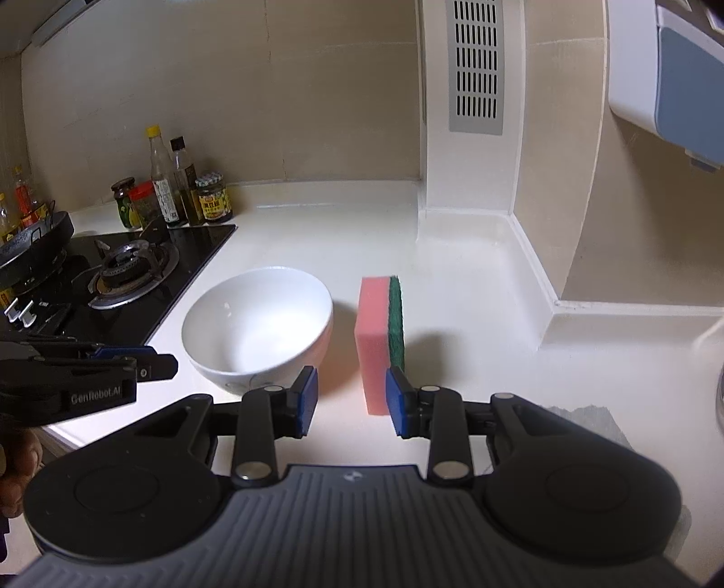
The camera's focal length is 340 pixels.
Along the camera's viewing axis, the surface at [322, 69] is 524 millimetres out.
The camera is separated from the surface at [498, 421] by 77 millimetres.
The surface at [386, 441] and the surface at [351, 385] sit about 74 millimetres from each other.
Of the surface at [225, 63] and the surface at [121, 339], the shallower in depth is the surface at [121, 339].
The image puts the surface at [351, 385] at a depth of 340 millimetres.
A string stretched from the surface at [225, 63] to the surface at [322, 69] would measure 213 millimetres.
